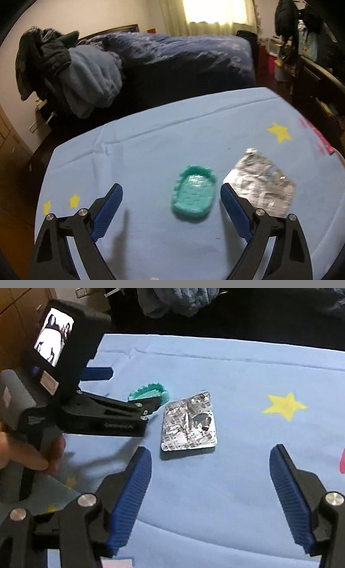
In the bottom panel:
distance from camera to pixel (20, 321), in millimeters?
886
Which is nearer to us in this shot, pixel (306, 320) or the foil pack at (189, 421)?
foil pack at (189, 421)
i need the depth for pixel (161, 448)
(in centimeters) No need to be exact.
27
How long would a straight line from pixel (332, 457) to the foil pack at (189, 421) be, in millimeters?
155
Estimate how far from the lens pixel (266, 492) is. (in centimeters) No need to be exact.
20
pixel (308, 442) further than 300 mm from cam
no
